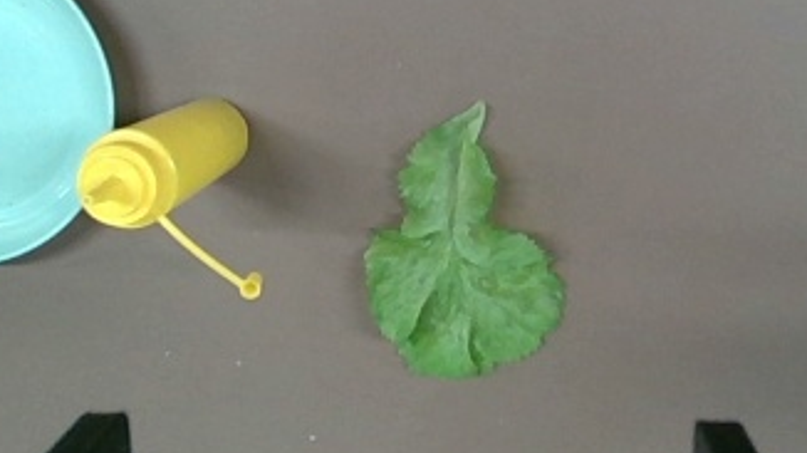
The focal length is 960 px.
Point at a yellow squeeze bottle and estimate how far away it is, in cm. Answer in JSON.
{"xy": [139, 174], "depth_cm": 43.8}
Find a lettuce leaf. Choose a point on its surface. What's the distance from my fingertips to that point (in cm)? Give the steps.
Where the fingertips would meet: at (420, 441), depth ≈ 16.4 cm
Lettuce leaf: at (464, 288), depth ≈ 59.0 cm
Forward = object depth - fingertip depth = 59.0 - 16.4 = 42.6 cm
Right of the fingertips ≈ -0.1 cm
Down from the fingertips ≈ 6.0 cm
Distance = √(forward² + right² + down²) = √(42.6² + (-0.1)² + 6.0²) = 43.0 cm
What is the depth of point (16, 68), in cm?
57.8
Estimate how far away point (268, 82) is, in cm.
58.4
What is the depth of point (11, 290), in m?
0.60
